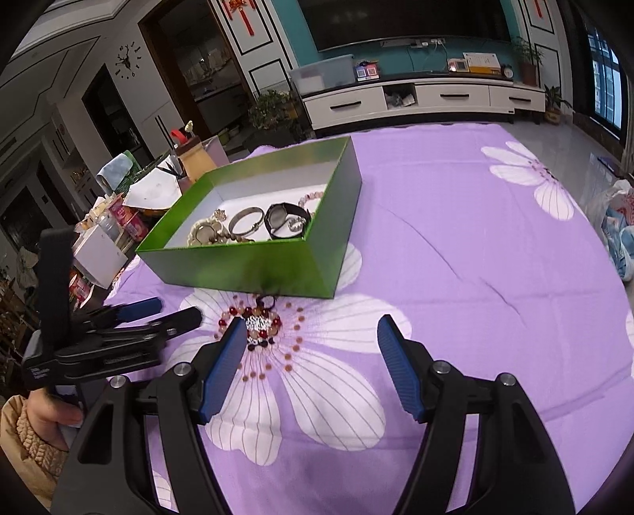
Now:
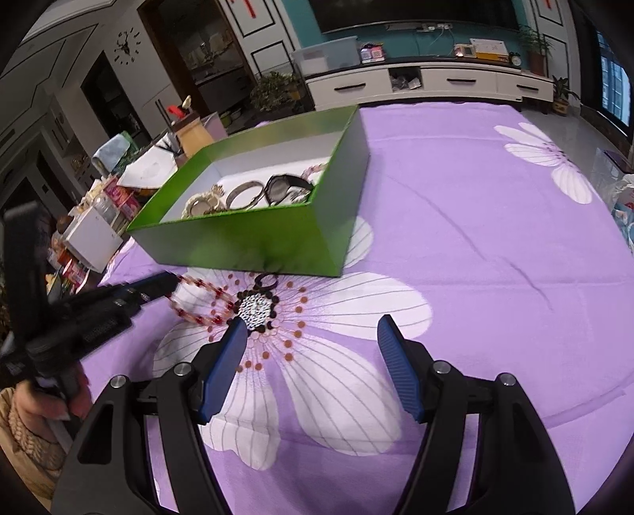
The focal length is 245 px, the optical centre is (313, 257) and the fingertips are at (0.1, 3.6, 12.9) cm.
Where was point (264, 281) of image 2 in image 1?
[265, 302]
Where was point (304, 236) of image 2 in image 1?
[300, 263]
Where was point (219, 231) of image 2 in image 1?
[224, 257]
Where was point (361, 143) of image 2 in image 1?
[354, 172]
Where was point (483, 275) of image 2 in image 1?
[460, 294]
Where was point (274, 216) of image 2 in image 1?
[274, 246]
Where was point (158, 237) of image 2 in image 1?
[166, 259]
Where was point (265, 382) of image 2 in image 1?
[268, 389]
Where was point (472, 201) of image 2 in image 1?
[455, 226]
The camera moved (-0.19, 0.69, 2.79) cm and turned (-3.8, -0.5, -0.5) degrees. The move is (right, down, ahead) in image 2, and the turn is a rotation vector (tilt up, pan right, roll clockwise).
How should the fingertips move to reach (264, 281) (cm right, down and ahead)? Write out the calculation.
Match in image 1: (265, 302)
Lens distortion: small
Without the rotation = (265, 302) rotated by (3.8, 0.5, 0.5) degrees = (267, 285)
Shift in y = 285 - 281 = 4 px, too small to triangulate
Depth ≈ 21.7 cm
Right of the camera = (x - centre x) · depth / focal length = (264 - 313) · 21.7 / 245 = -4.3 cm
Down from the camera = (y - centre y) · depth / focal length = (281 - 257) · 21.7 / 245 = 2.1 cm
From the fingertips = (right, down, depth) - fingertips = (-4.3, 2.1, 21.7) - (0.1, 3.6, 12.9) = (-4.4, -1.5, 8.8) cm
If I closed now, would that point be between the fingertips? no
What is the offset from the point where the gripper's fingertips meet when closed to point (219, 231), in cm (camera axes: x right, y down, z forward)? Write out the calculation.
Match in image 1: (224, 257)
Lens distortion: too large to triangulate
Depth ≈ 18.7 cm
Right of the camera ≈ -7.6 cm
Down from the camera ≈ -2.2 cm
From the fingertips = (right, down, depth) - fingertips = (-7.6, -2.2, 18.7) - (0.1, 3.6, 12.9) = (-7.7, -5.8, 5.8) cm
If I closed now, would that point be between the fingertips? no
